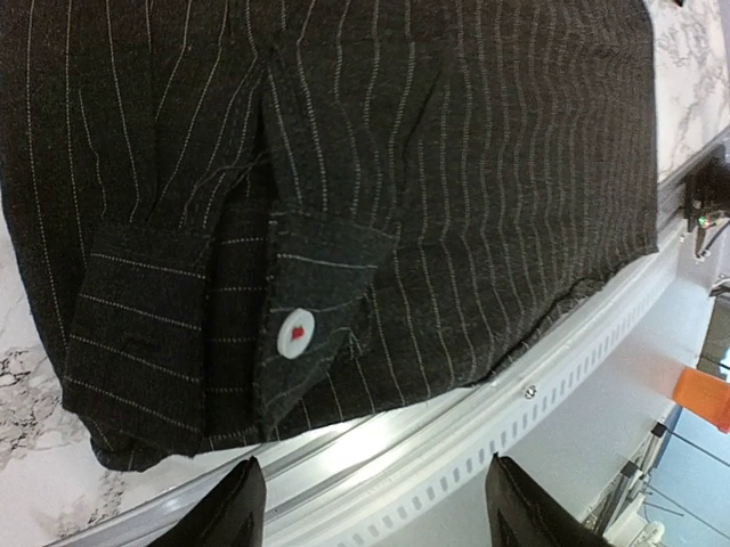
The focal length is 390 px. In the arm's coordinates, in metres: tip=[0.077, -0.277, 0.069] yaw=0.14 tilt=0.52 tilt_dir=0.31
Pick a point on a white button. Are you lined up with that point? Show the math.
White button: pixel (298, 329)
Spot straight below the gripper: (319, 405)
Gap right in the image ≈ -0.006 m
Gap up in the image ≈ 0.031 m
Image right, in the arm's axes = (cos(yaw), sin(yaw)) = (cos(0.14), sin(0.14)) = (0.990, 0.140)
Image up, in the arm's axes = (-sin(yaw), cos(yaw)) = (-0.140, 0.990)
Move = gap right × image right + gap up × image up = -0.006 × (0.990, 0.140) + 0.031 × (-0.140, 0.990) = (-0.010, 0.030) m
Target = tip + move = (0.077, -0.277) + (-0.010, 0.030) = (0.067, -0.247) m
Distance to move = √((-0.010)² + 0.030²) = 0.032 m
Lined up (within 0.02 m)? 0.032 ≥ 0.02, so no
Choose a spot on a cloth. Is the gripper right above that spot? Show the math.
Cloth: pixel (422, 173)
Spot straight below the gripper: (319, 405)
Gap right in the image ≈ 0.050 m
Gap up in the image ≈ 0.072 m
Image right, in the arm's axes = (cos(yaw), sin(yaw)) = (cos(0.14), sin(0.14)) = (0.990, 0.140)
Image up, in the arm's axes = (-sin(yaw), cos(yaw)) = (-0.140, 0.990)
Move = gap right × image right + gap up × image up = 0.050 × (0.990, 0.140) + 0.072 × (-0.140, 0.990) = (0.039, 0.078) m
Target = tip + move = (0.077, -0.277) + (0.039, 0.078) = (0.116, -0.199) m
Distance to move = √(0.039² + 0.078²) = 0.087 m
Lined up (within 0.02 m)? 0.087 ≥ 0.02, so no
